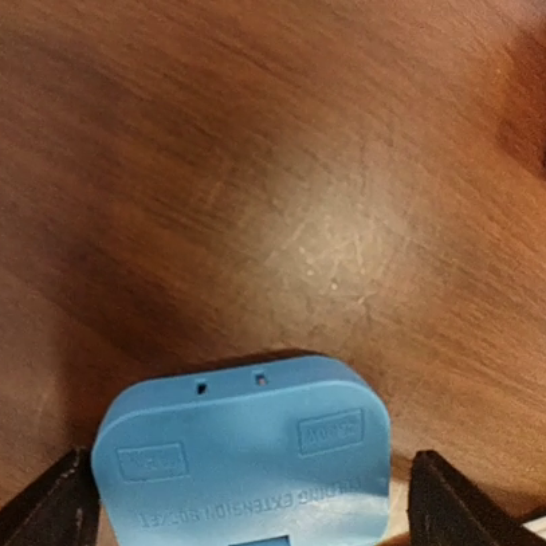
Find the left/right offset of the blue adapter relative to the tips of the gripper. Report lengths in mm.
left 2mm

